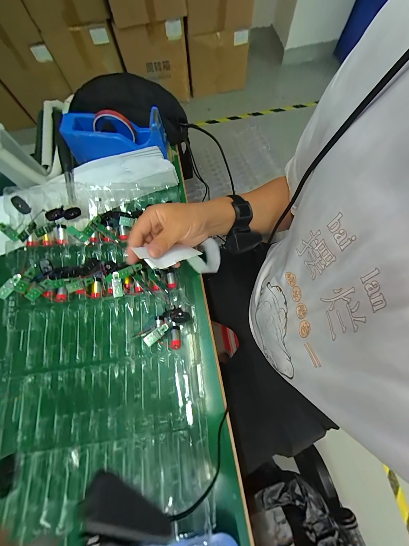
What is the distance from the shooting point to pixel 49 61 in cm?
117.0

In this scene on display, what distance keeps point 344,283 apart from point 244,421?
0.405 m

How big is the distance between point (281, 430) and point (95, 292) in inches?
18.87

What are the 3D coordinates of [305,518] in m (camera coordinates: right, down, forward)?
(0.211, 0.515, 0.432)

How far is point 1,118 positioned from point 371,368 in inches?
86.50

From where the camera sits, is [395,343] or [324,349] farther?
[324,349]

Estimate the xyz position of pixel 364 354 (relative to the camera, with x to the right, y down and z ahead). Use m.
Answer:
(0.141, 0.071, 0.181)

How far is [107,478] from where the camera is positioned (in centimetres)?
16.1

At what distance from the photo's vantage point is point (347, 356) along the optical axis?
20.0 centimetres

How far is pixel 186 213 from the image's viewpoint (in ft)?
0.923

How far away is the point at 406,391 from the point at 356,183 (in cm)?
16.6

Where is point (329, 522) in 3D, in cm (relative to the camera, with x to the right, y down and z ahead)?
(26.1, 52.2, 43.1)

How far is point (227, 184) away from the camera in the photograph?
768 mm

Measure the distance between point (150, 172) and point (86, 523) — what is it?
0.479 metres

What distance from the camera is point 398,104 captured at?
156mm

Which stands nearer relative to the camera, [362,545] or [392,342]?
[392,342]

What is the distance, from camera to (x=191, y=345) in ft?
1.192

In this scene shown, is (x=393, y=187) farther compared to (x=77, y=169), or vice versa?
(x=77, y=169)

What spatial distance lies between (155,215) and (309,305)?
0.233m

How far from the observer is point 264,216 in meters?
0.369

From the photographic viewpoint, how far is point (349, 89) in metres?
0.200

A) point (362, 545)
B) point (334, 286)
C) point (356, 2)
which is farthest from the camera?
point (356, 2)

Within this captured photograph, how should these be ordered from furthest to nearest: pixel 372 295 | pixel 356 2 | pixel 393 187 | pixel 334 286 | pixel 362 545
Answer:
pixel 356 2 → pixel 362 545 → pixel 334 286 → pixel 372 295 → pixel 393 187
